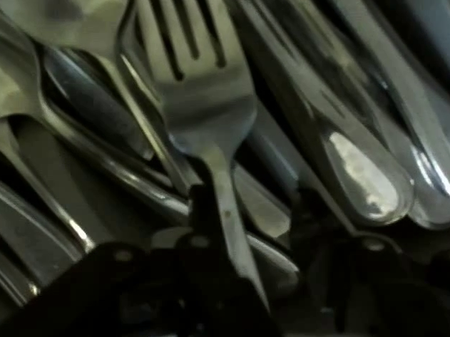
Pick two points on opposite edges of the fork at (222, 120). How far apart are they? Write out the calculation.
Actual size ≈ 2.5 cm
Opposite edges: (169, 134), (255, 113)
Size in the image = √((255 - 169)² + (134 - 113)²) = 89 px
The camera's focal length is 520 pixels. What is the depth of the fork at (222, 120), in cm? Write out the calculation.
Distance = focal length × actual size / size in the image = 520 × 2.5 / 89 = 14.6 cm
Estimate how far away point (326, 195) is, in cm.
17.5
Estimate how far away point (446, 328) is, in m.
0.090
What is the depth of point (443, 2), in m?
0.150
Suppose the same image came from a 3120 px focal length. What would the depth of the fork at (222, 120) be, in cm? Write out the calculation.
Distance = focal length × actual size / size in the image = 3120 × 2.5 / 89 = 87.6 cm
